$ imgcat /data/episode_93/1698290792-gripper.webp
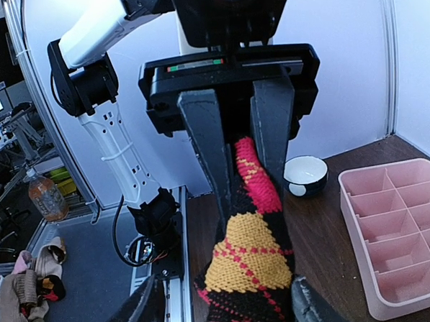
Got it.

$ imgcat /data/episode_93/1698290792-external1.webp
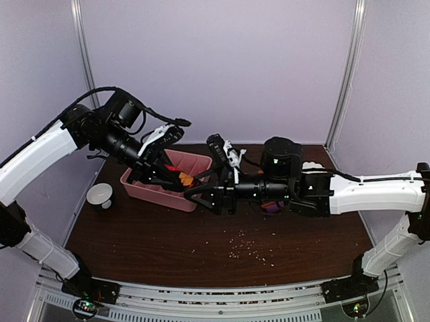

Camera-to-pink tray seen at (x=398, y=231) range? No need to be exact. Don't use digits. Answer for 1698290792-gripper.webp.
Fifteen inches.
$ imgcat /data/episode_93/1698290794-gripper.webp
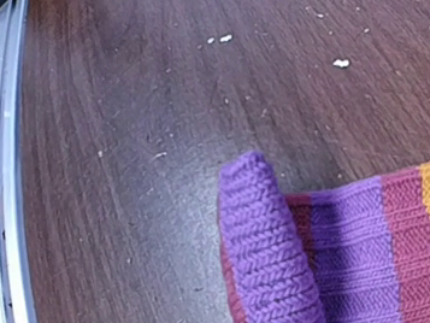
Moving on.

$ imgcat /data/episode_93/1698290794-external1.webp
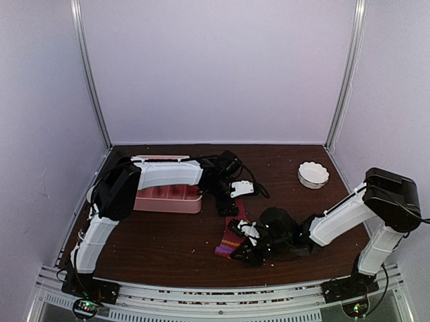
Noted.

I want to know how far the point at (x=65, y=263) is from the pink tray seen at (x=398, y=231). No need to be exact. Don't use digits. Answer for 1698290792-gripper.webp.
Thirty-one inches.
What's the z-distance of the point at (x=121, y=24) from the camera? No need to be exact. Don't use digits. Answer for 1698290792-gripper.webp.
Eight inches.
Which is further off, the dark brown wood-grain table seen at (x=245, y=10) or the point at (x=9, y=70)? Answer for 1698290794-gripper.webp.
The point at (x=9, y=70).
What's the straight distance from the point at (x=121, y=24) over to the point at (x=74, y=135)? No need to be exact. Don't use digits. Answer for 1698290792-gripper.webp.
Nineteen inches.
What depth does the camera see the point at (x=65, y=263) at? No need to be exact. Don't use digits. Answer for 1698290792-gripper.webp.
Twenty-one inches.
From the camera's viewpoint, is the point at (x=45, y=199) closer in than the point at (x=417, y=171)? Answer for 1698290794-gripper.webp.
No.
